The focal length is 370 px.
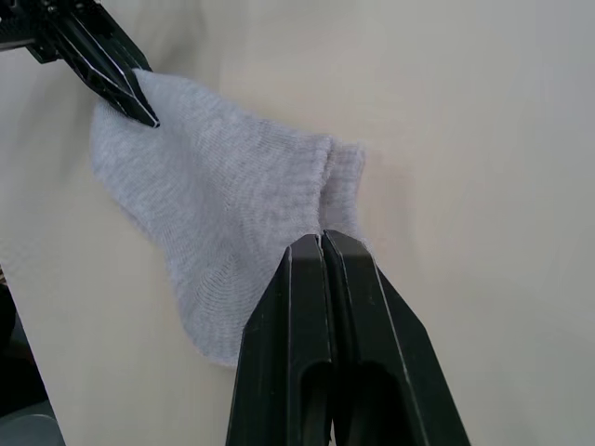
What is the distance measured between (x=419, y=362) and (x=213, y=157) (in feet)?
0.36

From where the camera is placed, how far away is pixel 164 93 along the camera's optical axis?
0.584 feet

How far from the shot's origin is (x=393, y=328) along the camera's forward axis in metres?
0.06

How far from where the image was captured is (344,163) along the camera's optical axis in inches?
4.93

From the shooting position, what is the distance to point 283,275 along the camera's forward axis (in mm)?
71

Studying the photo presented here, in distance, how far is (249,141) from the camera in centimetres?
13.7

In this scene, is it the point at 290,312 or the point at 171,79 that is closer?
the point at 290,312

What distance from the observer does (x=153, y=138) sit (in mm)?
195

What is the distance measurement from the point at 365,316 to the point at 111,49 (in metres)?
0.20

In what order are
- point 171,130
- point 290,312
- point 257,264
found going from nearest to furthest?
point 290,312 < point 257,264 < point 171,130

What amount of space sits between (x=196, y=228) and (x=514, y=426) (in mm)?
131

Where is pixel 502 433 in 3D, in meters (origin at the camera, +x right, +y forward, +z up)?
(0.056, 0.098, -0.059)

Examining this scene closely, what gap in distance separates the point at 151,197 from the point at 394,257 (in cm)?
12.6

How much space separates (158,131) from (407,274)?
5.72 inches

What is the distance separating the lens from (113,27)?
196mm

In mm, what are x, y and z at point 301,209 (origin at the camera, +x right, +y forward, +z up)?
(1, 118, 3)

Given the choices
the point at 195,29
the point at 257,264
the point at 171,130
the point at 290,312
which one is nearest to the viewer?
the point at 290,312

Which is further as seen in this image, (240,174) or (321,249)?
(240,174)

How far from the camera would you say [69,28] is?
0.18m

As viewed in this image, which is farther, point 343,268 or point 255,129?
point 255,129

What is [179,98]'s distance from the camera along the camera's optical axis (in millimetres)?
171

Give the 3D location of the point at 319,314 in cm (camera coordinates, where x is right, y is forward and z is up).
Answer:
(0.4, 6.2, -1.6)

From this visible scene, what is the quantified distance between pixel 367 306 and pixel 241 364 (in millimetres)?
23
